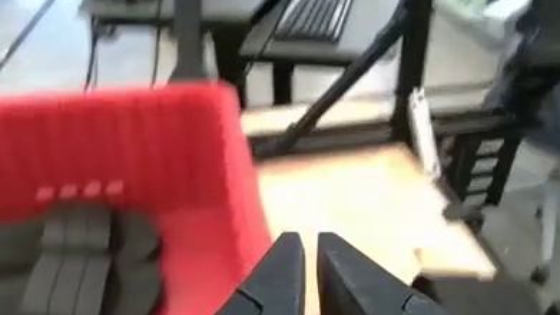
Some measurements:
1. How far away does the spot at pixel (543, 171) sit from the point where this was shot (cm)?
192.0
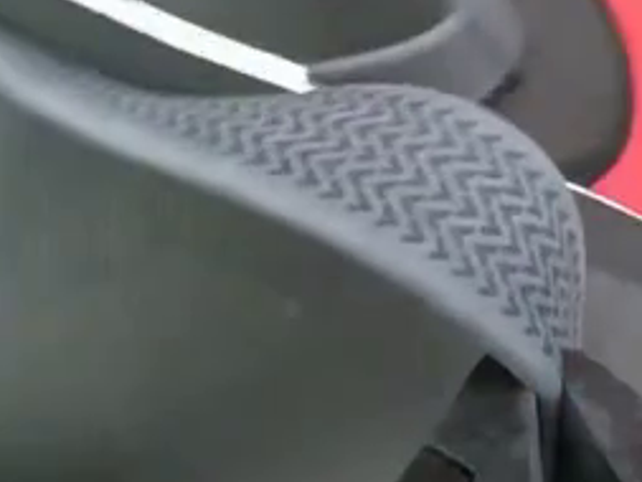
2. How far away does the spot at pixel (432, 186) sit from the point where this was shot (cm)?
10.2
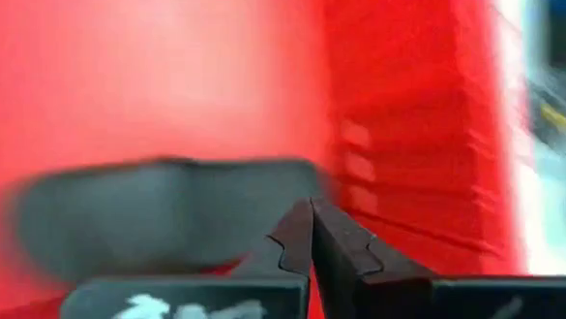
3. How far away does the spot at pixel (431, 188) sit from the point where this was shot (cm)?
23.4
